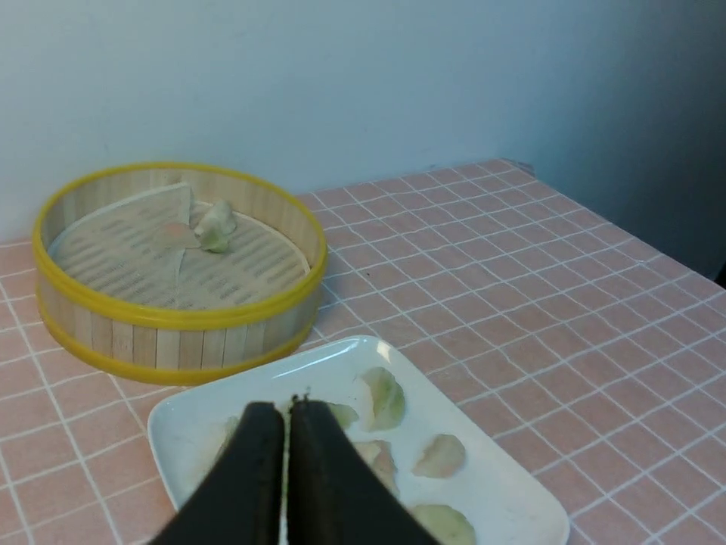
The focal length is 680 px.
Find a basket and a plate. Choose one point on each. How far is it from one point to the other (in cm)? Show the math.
Basket: at (184, 335), depth ≈ 51.5 cm
Plate: at (510, 508), depth ≈ 47.7 cm
Difference in the image plane ≈ 26.0 cm
Depth difference = 51.5 - 47.7 = 3.8 cm
Total distance = √(difference in the image plane² + depth difference²) = √(26.0² + 3.8²) = 26.3 cm
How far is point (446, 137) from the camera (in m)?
0.92
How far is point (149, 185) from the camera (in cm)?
70.5
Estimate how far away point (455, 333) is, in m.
0.66
